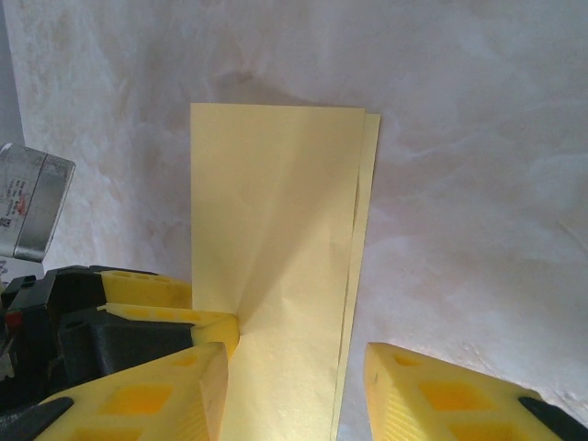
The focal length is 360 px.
**Please estimate how far the paper @ x=276, y=230 lies ahead of the gripper tips along its pointing axis.**
79 millimeters

**aim check on the paper @ x=276, y=230, tolerance 20 millimeters**
Yep

